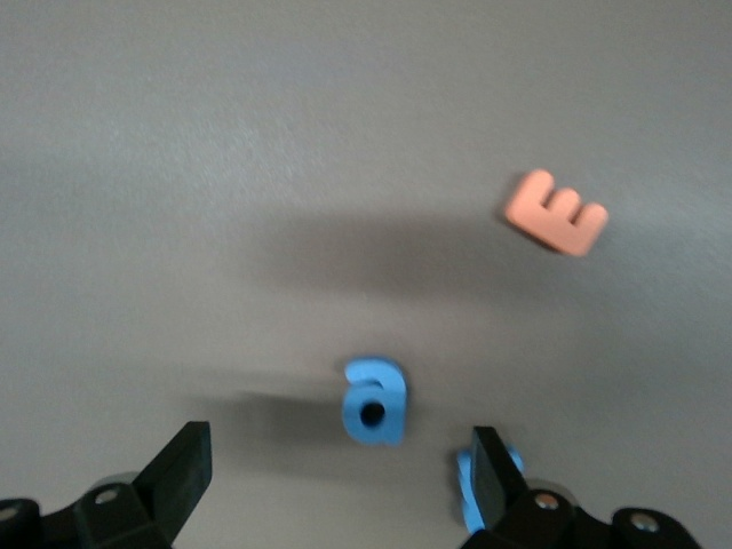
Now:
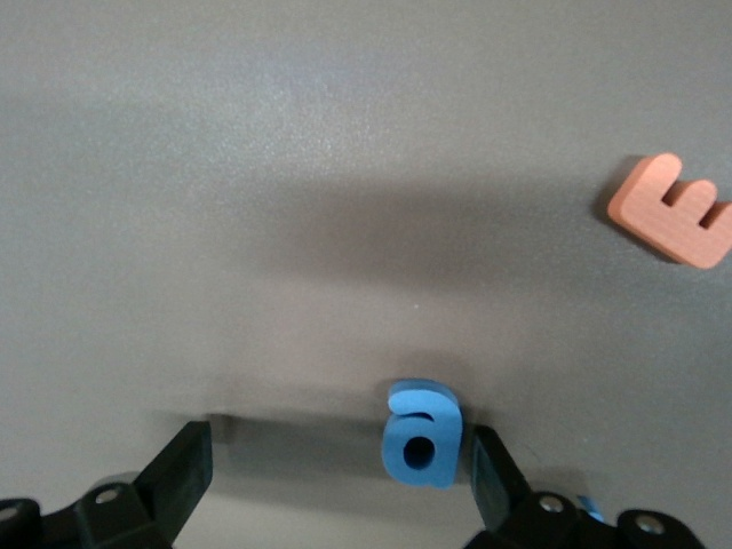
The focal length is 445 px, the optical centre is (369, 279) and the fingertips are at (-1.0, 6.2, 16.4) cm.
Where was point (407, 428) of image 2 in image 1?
[362, 395]
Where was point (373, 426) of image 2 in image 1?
[335, 397]
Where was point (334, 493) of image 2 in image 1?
[310, 459]
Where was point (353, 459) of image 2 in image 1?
[321, 425]
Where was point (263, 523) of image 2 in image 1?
[251, 490]
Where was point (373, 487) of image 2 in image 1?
[340, 451]
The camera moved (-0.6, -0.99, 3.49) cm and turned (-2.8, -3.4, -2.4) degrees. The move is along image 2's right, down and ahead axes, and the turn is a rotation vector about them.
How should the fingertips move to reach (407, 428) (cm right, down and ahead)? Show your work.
Match in image 1: (362, 395)
Lens distortion: small
Corrected for the turn = (362, 395) rotated by (2.8, 3.4, 2.4) degrees = (384, 372)
Parallax in y = 372 - 428 = -56 px
Pixels from centre = 372 - 279 = 93 px
Depth = (focal length * move down - pixels from centre * move ahead) / parallax = (445 * (-0.99) - 93 * 3.49) / (-56) = (-440.55 - 324.57) / (-56) = -765.12 / (-56) = 13.7 cm
Right of the camera = (x - centre x) * depth / focal length = (407 - 369) * 13.7 / 445 = 1.2 cm
Down from the camera = (y - centre y) * depth / focal length = (428 - 279) * 13.7 / 445 = 4.6 cm
Offset = (right, down, depth) - fingertips = (1.2, 4.6, 13.7) - (-1.0, 6.2, 16.4) = (2.2, -1.6, -2.7) cm
Would closing now pinch that exact spot? no
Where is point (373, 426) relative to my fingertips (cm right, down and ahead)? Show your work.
Match in image 1: (335, 397)
Lens distortion: small
Corrected for the turn = (335, 397) rotated by (2.8, 3.4, 2.4) degrees = (357, 373)
Parallax in y = 373 - 426 = -53 px
Pixels from centre = 373 - 279 = 94 px
Depth = (focal length * move down - pixels from centre * move ahead) / parallax = (445 * (-0.99) - 94 * 3.49) / (-53) = (-440.55 - 328.06) / (-53) = -768.61 / (-53) = 14.5 cm
Right of the camera = (x - centre x) * depth / focal length = (373 - 369) * 14.5 / 445 = 0.1 cm
Down from the camera = (y - centre y) * depth / focal length = (426 - 279) * 14.5 / 445 = 4.8 cm
Offset = (right, down, depth) - fingertips = (0.1, 4.8, 14.5) - (-1.0, 6.2, 16.4) = (1.1, -1.4, -1.9) cm
Would closing now pinch that exact spot? maybe
